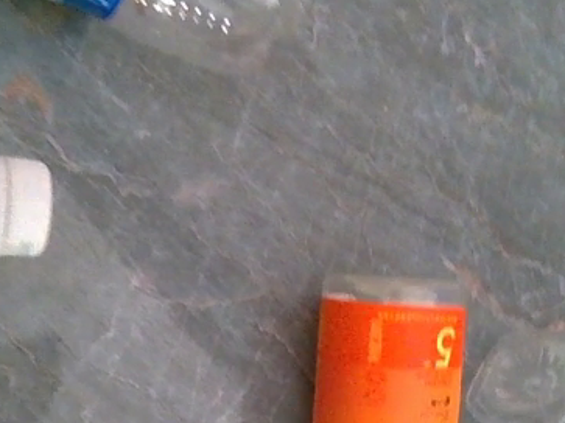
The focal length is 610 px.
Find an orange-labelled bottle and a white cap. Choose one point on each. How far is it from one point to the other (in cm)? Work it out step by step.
Orange-labelled bottle: pixel (386, 414), depth ≈ 22.9 cm
White cap: pixel (24, 181), depth ≈ 17.7 cm
Gap across the image ≈ 14.3 cm
Depth gap = 22.9 − 17.7 = 5.2 cm
Total distance = √(gap across the image² + depth gap²) = √(14.3² + 5.2²) = 15.2 cm
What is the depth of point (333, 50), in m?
0.29
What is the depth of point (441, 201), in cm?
31.9
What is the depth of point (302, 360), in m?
0.28
